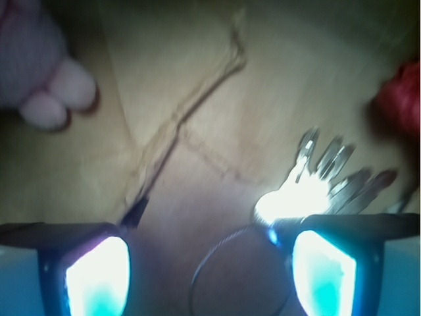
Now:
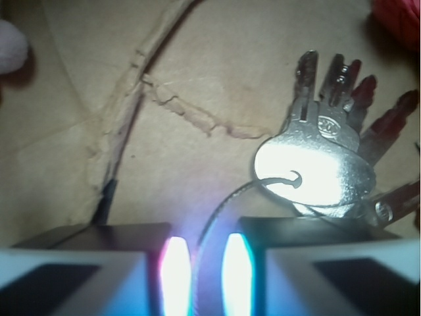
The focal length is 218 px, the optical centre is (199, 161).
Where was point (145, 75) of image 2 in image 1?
[181, 125]
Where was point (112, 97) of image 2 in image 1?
[154, 137]
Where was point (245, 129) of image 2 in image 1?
[248, 178]
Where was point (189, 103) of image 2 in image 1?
[210, 151]
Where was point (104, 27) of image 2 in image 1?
[156, 81]
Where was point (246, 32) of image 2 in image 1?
[263, 102]
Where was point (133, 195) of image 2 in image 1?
[157, 212]
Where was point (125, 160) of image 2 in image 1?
[157, 186]
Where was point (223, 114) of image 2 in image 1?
[234, 163]
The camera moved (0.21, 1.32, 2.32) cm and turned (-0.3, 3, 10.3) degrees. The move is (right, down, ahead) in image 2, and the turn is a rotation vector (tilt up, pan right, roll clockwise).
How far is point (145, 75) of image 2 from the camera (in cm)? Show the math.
Same point in image 1: (181, 125)
Lens distortion: small
Corrected for the turn = (181, 125) rotated by (0.3, -3, -10.3) degrees = (163, 128)
Disparity in y = 128 - 75 = 53 px
Pixels from centre = 128 - 161 = -33 px
Depth = (focal length * move down - pixels from centre * move ahead) / disparity = (218 * 1.32 - (-33) * 2.32) / 53 = (287.76 - (-76.56)) / 53 = 364.32 / 53 = 6.9 cm
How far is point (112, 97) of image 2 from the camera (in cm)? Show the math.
Same point in image 1: (154, 137)
Lens distortion: small
Corrected for the turn = (154, 137) rotated by (0.3, -3, -10.3) degrees = (138, 145)
Disparity in y = 145 - 97 = 48 px
Pixels from centre = 145 - 161 = -16 px
Depth = (focal length * move down - pixels from centre * move ahead) / disparity = (218 * 1.32 - (-16) * 2.32) / 48 = (287.76 - (-37.12)) / 48 = 324.88 / 48 = 6.8 cm
